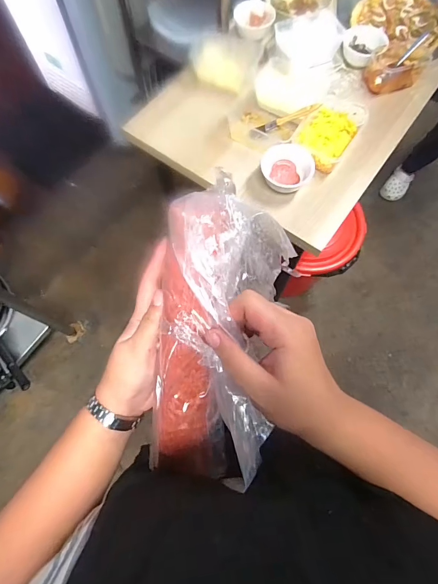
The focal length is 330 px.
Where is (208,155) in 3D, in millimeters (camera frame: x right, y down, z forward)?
(-26, -332, 792)

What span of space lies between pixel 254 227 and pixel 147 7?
1.307m

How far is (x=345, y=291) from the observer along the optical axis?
1417mm

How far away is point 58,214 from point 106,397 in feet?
5.114

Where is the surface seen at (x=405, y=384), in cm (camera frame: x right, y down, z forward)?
(75.2, 37.4, 131.2)

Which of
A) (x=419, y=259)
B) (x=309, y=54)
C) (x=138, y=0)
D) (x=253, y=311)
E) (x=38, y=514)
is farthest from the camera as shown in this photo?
(x=419, y=259)

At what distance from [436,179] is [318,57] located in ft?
3.262

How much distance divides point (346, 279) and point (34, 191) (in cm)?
154.4

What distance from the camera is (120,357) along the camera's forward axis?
0.290 m

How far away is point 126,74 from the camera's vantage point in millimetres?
1369

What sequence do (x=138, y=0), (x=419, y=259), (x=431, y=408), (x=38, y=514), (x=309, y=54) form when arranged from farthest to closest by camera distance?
(x=419, y=259) → (x=431, y=408) → (x=138, y=0) → (x=309, y=54) → (x=38, y=514)

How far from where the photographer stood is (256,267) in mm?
285

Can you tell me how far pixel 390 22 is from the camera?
0.930m

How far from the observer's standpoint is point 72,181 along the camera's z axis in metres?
1.577

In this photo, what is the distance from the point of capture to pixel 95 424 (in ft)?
0.971

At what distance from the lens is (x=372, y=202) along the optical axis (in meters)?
1.474

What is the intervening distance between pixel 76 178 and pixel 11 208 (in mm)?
341

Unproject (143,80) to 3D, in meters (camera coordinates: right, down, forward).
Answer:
(-0.321, -0.891, 1.375)

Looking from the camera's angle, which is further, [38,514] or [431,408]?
[431,408]

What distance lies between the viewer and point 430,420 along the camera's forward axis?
1263 mm

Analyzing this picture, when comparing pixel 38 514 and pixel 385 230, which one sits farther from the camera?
pixel 385 230

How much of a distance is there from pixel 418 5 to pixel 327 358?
3.913ft

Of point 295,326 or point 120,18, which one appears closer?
point 295,326
